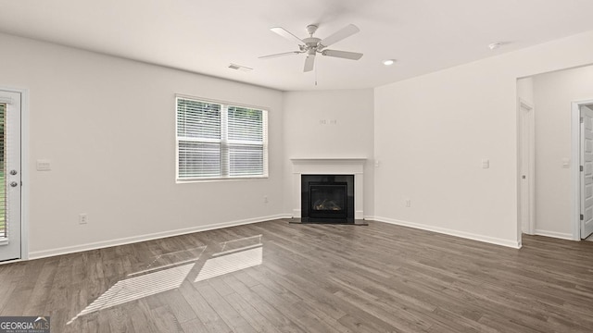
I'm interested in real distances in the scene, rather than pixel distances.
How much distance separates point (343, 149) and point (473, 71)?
8.32 ft

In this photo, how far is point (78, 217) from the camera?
359cm

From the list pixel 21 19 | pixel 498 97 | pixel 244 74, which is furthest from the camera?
pixel 244 74

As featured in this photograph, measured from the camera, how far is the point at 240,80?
4.98 m

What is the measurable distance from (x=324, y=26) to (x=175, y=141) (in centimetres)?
292

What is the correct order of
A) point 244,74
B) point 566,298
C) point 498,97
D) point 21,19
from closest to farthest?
point 566,298
point 21,19
point 498,97
point 244,74

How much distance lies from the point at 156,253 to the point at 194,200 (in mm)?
1247

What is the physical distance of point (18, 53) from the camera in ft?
10.6

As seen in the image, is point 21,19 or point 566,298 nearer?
point 566,298

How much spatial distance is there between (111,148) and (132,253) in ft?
4.92

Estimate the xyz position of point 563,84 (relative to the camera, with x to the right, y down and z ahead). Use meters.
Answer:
(4.10, -1.26, 4.20)

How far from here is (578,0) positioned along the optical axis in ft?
8.18

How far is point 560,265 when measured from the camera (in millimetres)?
3092

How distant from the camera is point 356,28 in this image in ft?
8.23

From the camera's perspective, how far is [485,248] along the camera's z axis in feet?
12.1

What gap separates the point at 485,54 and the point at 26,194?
6157 millimetres

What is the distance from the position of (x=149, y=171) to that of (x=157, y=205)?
546 mm

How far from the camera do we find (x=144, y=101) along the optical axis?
13.5ft

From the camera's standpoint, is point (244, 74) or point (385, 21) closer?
point (385, 21)

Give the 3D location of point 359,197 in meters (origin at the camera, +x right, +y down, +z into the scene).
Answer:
(1.27, 0.63, 5.54)

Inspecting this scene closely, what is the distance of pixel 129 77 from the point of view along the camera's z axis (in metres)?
3.96

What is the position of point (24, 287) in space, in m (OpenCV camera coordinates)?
(-2.54, 1.13, 2.56)

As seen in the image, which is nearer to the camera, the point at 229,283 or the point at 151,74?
the point at 229,283
